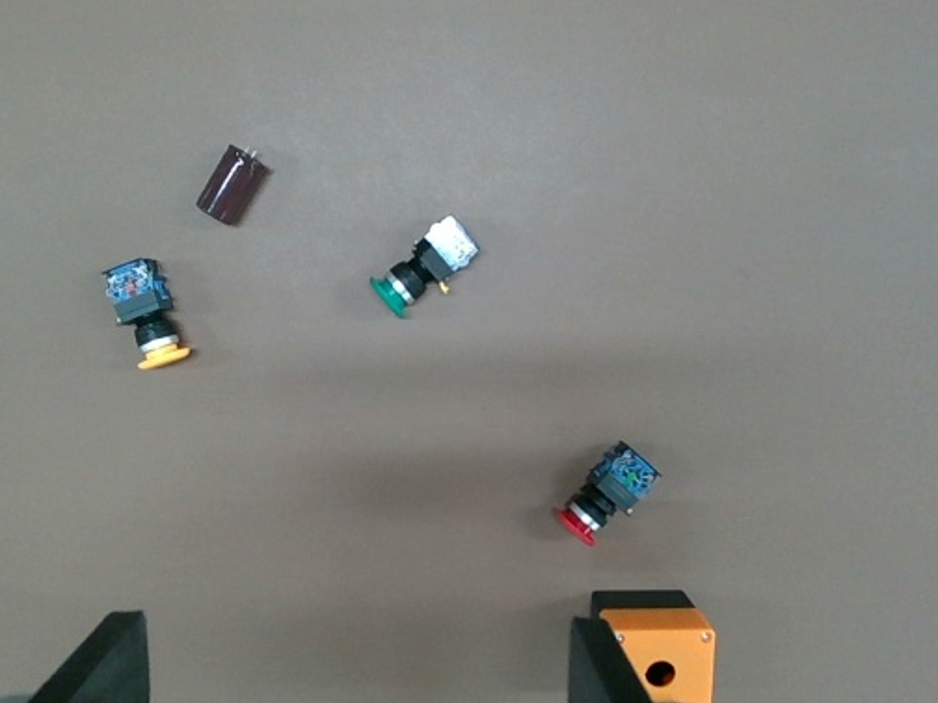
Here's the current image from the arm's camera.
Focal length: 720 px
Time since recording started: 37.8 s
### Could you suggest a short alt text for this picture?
Several small electrical parts lie scattered on a plain grey-brown surface, with dark gripper parts at the bottom edge.

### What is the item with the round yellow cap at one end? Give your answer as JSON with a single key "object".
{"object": "a push-button switch with a yellow mushroom-shaped head"}

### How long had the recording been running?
37.8 seconds

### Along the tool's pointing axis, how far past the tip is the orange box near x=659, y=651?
33.7 cm

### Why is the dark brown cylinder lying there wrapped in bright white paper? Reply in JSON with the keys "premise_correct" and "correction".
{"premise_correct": false, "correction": "The cylinder isn't wrapped in white paper; its outside is a shiny dark brown."}

